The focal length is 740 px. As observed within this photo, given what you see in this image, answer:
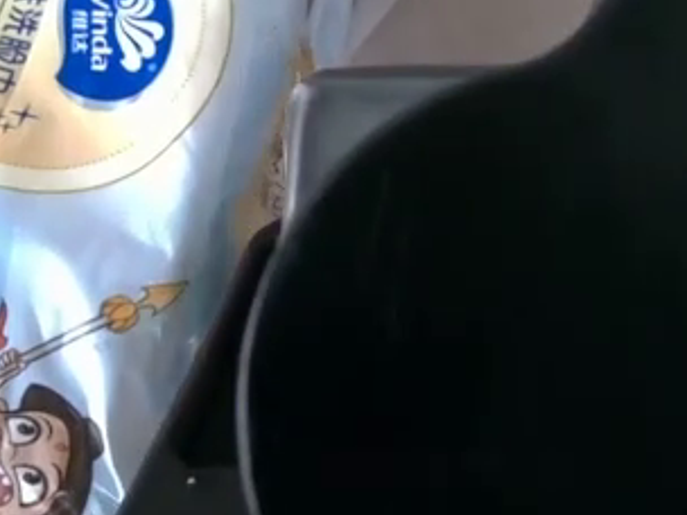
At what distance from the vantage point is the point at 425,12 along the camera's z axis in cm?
21.1

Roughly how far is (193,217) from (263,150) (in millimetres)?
18

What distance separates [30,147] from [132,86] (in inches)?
0.67

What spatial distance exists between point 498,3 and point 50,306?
0.519 ft

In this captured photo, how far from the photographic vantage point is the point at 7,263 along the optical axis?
0.331 feet

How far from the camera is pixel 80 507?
9.9 centimetres

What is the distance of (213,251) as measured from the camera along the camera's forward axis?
0.11 meters

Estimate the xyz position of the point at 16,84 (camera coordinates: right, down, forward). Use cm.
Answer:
(-4.8, -2.5, 11.0)

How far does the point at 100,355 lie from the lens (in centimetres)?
10.1

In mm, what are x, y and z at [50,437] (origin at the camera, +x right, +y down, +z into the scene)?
(-39, 24, 99)

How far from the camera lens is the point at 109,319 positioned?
0.334 feet

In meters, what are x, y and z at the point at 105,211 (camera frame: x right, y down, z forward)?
(-0.033, -0.006, 0.105)

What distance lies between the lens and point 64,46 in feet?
0.37

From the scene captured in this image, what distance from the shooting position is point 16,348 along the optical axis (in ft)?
0.33

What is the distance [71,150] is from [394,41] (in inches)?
4.88

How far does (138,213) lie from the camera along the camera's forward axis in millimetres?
106
